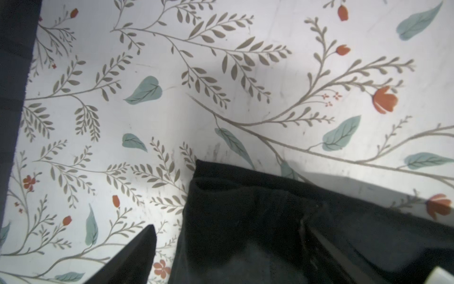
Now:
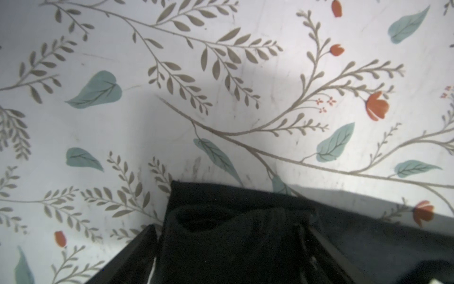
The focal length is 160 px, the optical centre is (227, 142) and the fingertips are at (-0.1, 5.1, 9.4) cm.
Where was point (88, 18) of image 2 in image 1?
[141, 38]
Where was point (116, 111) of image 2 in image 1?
[158, 106]
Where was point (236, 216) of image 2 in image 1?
[241, 188]
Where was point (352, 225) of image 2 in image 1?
[355, 208]
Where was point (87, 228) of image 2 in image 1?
[134, 195]
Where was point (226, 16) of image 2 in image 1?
[243, 28]
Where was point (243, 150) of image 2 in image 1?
[255, 138]
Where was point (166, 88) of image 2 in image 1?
[194, 88]
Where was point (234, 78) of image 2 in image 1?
[248, 78]
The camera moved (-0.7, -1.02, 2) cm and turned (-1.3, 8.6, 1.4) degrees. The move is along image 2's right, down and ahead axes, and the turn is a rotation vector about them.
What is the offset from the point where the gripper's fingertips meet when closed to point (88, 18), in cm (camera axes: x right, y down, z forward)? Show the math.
In image 1: (141, 38)
Lens distortion: small
With the camera's turn undone = (141, 38) rotated by (1.3, -8.6, -1.4) degrees = (102, 24)
Parallax in x = 102 - 88 = 14 px
Pixels from centre = 102 - 227 = -125 px
Depth = (focal length × move right - pixels from centre × move ahead) / parallax = (160 × (-0.7) - (-125) × 2) / 14 = (-112 - (-250)) / 14 = 138 / 14 = 9.9 cm
Right of the camera ≈ -8.6 cm
Down from the camera ≈ -7.2 cm
From the fingertips = (right, down, depth) - fingertips = (-8.6, -7.2, 9.9) - (-0.1, 5.1, 9.4) = (-8.5, -12.3, 0.5) cm
Would closing now pinch that exact spot? no
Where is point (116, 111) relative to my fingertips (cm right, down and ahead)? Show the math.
In image 1: (158, 106)
Lens distortion: small
With the camera's turn undone = (158, 106) rotated by (1.3, -8.6, -1.4) degrees = (126, 101)
Parallax in x = 126 - 116 = 10 px
Pixels from centre = 126 - 227 = -101 px
Depth = (focal length × move right - pixels from centre × move ahead) / parallax = (160 × (-0.7) - (-101) × 2) / 10 = (-112 - (-202)) / 10 = 90 / 10 = 9.0 cm
Right of the camera ≈ -6.2 cm
Down from the camera ≈ -1.6 cm
From the fingertips = (right, down, depth) - fingertips = (-6.2, -1.6, 9.0) - (-0.1, 5.1, 9.4) = (-6.1, -6.7, -0.4) cm
Would closing now pinch that exact spot? no
